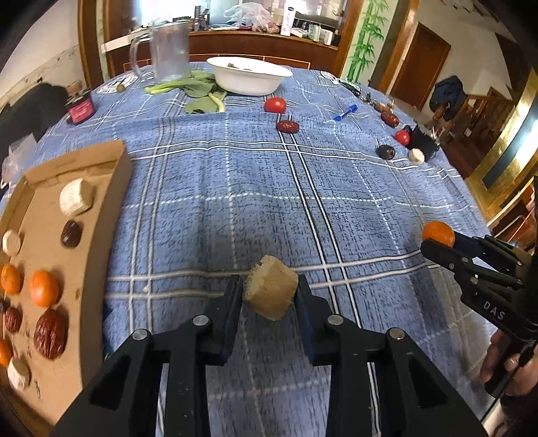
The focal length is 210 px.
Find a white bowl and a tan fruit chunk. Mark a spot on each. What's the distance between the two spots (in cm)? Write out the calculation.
White bowl: at (249, 79), depth ≈ 26.1 cm
Tan fruit chunk: at (271, 291), depth ≈ 10.4 cm
Offset across the image ≈ 26.4 cm
Depth offset = 26.1 − 10.4 = 15.7 cm
Straight-line distance = √(offset across the image² + depth offset²) = √(26.4² + 15.7²) = 30.7 cm
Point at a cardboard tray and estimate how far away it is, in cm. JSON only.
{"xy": [100, 242], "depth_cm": 11.6}
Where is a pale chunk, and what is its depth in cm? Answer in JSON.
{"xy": [417, 155], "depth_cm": 26.9}
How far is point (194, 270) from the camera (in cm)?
14.1
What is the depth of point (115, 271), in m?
0.128
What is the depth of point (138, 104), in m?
0.270
